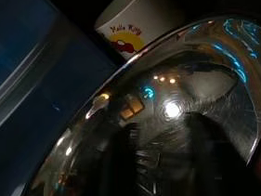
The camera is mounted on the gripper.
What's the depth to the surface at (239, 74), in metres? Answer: Looks like 0.179 m.
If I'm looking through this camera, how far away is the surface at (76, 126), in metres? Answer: It's roughly 0.247 m from the lens.
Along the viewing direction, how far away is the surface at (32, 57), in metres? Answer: 0.387 m.
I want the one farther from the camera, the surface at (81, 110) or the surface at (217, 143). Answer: That would be the surface at (81, 110).
